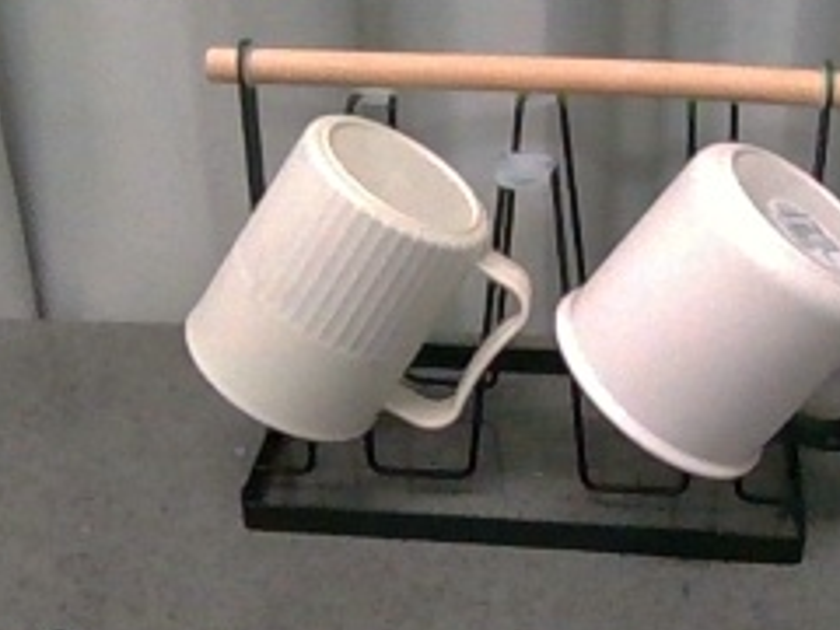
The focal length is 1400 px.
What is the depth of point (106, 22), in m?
0.643
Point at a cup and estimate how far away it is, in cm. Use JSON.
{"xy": [369, 232], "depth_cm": 47.8}
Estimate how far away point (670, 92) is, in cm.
53.1
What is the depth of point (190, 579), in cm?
54.3
